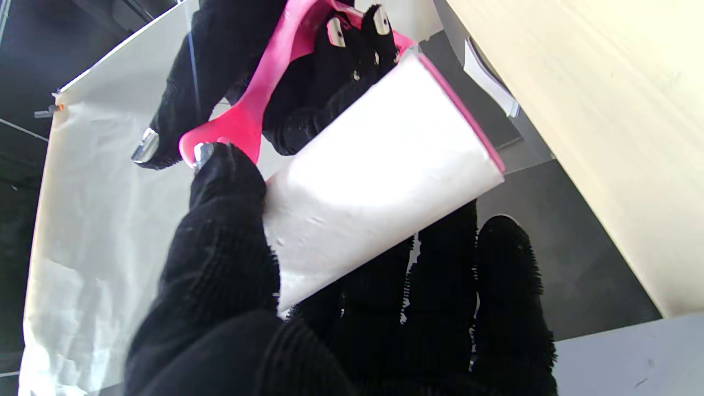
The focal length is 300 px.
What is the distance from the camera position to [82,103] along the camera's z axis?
974mm

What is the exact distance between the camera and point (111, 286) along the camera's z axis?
65.0 centimetres

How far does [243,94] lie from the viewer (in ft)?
0.459

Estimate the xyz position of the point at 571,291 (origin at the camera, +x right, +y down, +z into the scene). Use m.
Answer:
(0.344, 0.129, 0.451)

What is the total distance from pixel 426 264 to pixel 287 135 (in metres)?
0.091

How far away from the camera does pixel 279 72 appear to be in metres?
0.136

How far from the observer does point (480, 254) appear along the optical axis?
0.111 m

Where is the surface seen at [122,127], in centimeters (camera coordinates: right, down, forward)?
(-64.3, -22.6, 86.5)

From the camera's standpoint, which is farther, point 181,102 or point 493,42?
point 493,42

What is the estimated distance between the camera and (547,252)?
478mm

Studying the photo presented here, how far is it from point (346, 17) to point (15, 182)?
10.145 feet

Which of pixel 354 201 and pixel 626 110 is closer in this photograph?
pixel 354 201

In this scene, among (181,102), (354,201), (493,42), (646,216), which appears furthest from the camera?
(493,42)

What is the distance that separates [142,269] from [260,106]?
664mm

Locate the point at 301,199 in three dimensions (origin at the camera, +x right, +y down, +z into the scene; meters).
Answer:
(-0.014, -0.002, 0.099)

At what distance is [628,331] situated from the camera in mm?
302

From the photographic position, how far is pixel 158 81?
2.992 feet

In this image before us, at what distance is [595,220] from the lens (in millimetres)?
474

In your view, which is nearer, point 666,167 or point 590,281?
point 666,167

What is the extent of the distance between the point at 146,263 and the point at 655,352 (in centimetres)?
80.1

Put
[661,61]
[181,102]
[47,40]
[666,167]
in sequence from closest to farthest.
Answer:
[181,102] → [661,61] → [666,167] → [47,40]

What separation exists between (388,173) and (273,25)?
0.095 meters
